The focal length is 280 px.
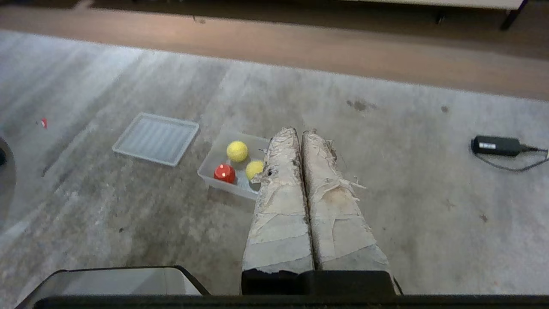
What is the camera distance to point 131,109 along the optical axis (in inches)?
43.32

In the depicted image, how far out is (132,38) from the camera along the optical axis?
1409 millimetres

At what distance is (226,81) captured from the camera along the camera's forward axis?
3.727 ft

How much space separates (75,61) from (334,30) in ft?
4.150

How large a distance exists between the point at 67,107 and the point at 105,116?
205mm

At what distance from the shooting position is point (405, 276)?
2.175ft

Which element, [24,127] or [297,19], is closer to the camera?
[24,127]

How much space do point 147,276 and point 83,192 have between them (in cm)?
59.8

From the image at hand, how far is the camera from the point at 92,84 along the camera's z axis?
4.016ft

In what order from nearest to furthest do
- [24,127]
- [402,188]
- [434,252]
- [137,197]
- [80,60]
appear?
[434,252]
[402,188]
[137,197]
[24,127]
[80,60]

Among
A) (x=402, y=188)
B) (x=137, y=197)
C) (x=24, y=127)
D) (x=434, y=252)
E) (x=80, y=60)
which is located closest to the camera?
(x=434, y=252)

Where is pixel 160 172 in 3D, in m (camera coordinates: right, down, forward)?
(-0.384, 0.049, 0.916)

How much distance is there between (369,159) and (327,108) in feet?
0.827

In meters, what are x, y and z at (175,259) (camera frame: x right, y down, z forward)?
(-0.271, 0.276, 0.747)

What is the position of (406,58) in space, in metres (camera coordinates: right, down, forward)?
(0.530, -0.402, 1.110)

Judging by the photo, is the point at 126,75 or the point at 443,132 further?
the point at 126,75

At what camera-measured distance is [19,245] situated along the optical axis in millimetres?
819

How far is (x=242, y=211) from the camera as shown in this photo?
0.804 meters

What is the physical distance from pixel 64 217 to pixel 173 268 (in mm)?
615

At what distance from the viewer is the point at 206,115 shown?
3.407 ft

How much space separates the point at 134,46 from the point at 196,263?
3.808 feet

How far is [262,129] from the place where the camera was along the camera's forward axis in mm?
970

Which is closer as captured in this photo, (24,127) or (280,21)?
(24,127)
